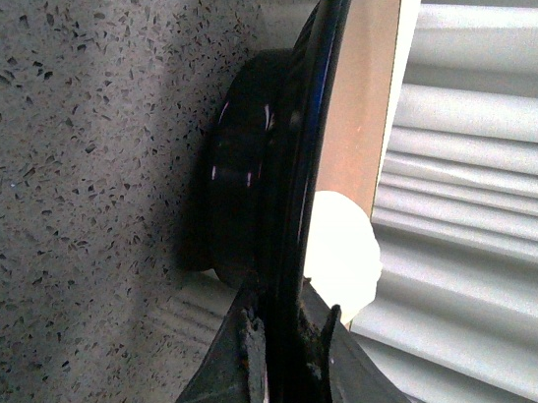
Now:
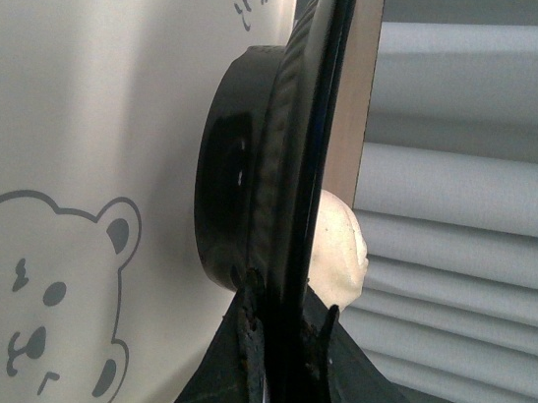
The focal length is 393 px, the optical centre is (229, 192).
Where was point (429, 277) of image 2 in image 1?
[506, 178]
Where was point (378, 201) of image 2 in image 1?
[475, 128]
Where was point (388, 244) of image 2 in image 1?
[479, 157]
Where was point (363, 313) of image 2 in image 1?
[457, 203]
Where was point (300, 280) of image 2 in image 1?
on the gripper
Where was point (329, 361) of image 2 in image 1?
on the gripper
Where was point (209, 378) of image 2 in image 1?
on the gripper
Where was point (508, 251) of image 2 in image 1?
out of view
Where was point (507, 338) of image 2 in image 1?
out of view
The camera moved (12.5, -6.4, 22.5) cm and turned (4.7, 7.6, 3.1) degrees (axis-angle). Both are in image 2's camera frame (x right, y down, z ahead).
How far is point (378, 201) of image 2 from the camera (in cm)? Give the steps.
In image 1: (475, 128)
Lens distortion: small
Without the rotation = (475, 128) rotated by (-4.7, -7.6, -3.1) degrees = (403, 153)
Disparity in y = 153 − 201 = -48 px
Pixels from centre = 153 − 192 = -39 px
Depth = (focal length × move down − pixels from centre × move ahead) / disparity = (393 × (-6.4) − (-39) × 22.5) / (-48) = (-2515.2 − (-877.5)) / (-48) = -1637.7 / (-48) = 34.1 cm
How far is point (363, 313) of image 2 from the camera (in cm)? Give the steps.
In image 1: (457, 203)
Lens distortion: small
Without the rotation = (457, 203) rotated by (-4.7, -7.6, -3.1) degrees = (394, 223)
Disparity in y = 223 − 313 = -90 px
Pixels from centre = 223 − 192 = 31 px
Depth = (focal length × move down − pixels from centre × move ahead) / disparity = (393 × (-6.4) − 31 × 22.5) / (-90) = (-2515.2 − 697.5) / (-90) = -3212.7 / (-90) = 35.7 cm
